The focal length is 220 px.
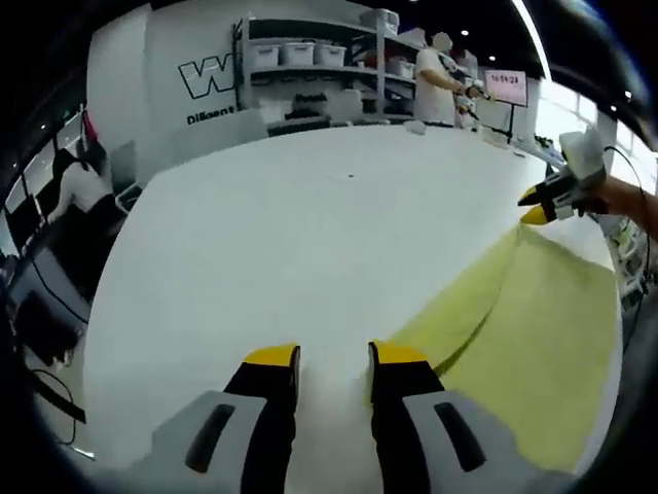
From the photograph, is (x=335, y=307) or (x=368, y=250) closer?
(x=335, y=307)

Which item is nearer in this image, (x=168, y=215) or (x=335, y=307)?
(x=335, y=307)

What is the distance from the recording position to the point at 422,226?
26.1 centimetres

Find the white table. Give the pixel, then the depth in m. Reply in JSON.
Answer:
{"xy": [298, 226], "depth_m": 0.266}

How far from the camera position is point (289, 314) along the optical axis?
169mm

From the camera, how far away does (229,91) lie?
1689 mm

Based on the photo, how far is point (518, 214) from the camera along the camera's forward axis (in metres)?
0.30

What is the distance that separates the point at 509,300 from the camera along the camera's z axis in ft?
0.53

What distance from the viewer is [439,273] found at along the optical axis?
0.653ft

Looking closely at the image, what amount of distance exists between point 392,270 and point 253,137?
94.6 cm

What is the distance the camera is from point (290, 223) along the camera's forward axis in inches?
10.75

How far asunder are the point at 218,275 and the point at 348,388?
0.544 ft

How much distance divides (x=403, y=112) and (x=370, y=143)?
2.88 metres

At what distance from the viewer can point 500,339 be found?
13.2cm

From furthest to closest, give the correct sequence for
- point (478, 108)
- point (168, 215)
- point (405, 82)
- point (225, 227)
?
point (478, 108) → point (405, 82) → point (168, 215) → point (225, 227)

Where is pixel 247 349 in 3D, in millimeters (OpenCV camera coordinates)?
(-66, 77, 143)

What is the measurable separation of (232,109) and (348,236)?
7.966 ft

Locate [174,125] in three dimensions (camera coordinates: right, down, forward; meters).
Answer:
(-1.624, -1.239, 1.507)

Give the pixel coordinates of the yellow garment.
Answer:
[524,340]
